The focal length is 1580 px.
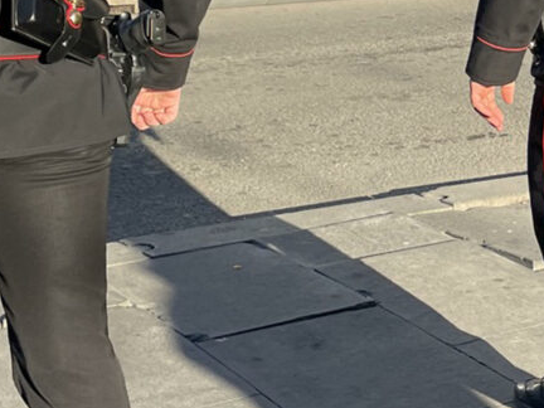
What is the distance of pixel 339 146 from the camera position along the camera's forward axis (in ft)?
23.5

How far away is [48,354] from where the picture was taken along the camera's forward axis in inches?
107

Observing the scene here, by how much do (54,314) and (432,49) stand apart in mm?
6898

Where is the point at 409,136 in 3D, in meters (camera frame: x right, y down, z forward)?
(0.65, -0.32, 7.37)

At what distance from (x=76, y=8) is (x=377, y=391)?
1884 millimetres

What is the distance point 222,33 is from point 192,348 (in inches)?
215

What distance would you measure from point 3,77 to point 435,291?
2571mm

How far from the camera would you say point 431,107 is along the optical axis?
7.93 m

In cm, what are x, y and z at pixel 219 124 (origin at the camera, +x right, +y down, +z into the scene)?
(-25, -38, 748)

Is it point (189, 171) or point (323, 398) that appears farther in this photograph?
point (189, 171)

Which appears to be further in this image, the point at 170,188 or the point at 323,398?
the point at 170,188

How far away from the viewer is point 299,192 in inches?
253

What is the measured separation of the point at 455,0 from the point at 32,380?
880cm

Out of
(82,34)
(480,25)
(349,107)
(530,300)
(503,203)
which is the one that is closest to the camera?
(82,34)

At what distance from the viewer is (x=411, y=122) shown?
762 centimetres

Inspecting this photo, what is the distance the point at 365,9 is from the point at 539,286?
5.96 metres

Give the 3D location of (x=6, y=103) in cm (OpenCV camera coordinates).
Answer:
(-43, -16, 261)

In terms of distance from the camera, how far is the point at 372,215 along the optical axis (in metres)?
5.74

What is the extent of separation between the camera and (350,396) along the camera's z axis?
4.16 metres

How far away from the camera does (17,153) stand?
262cm

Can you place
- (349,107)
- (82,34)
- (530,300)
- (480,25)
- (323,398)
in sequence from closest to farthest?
1. (82,34)
2. (480,25)
3. (323,398)
4. (530,300)
5. (349,107)

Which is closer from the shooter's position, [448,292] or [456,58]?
[448,292]

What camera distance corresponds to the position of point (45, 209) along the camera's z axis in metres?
2.67
